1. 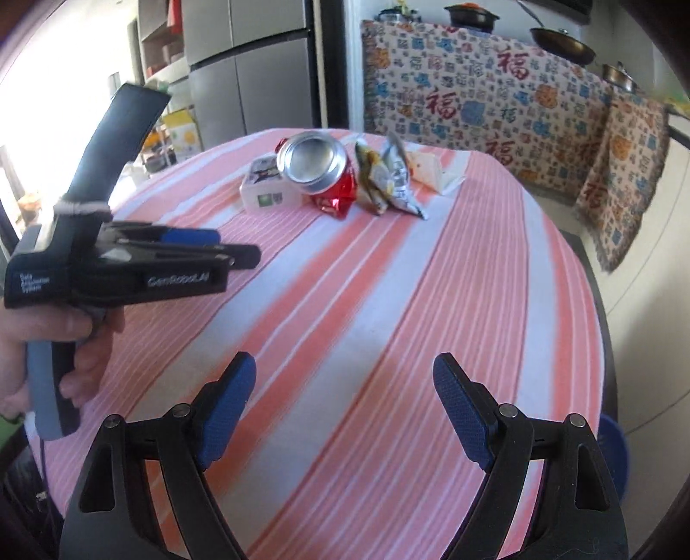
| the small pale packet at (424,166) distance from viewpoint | 0.259 meters |
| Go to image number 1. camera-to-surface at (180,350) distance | 0.141 meters |
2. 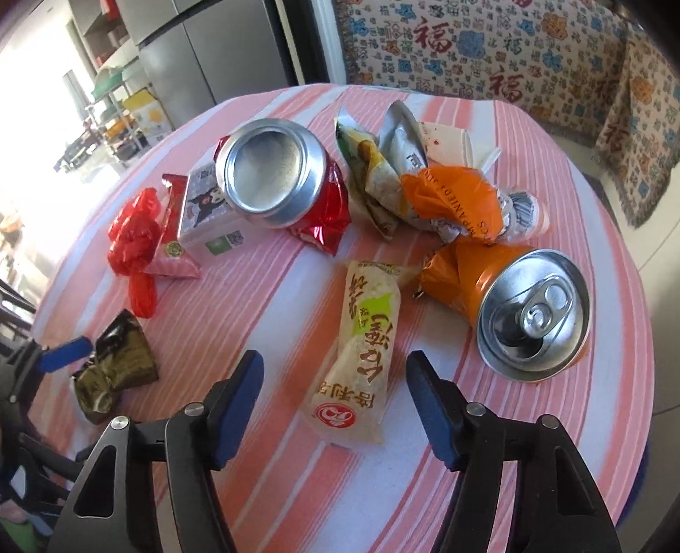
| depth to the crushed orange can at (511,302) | 0.083 meters |
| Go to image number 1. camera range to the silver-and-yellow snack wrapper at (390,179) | 0.212 meters |
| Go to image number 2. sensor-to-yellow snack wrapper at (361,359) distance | 0.099 meters |
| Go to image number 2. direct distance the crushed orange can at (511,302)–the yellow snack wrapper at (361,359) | 0.060 meters |
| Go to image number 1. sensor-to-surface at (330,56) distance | 0.722 meters |
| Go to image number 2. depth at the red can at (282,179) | 0.114 meters |
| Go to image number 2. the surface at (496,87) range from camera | 0.595 meters |
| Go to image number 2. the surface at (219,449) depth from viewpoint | 0.062 meters |
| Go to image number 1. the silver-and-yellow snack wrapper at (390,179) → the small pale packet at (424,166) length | 0.076 meters |
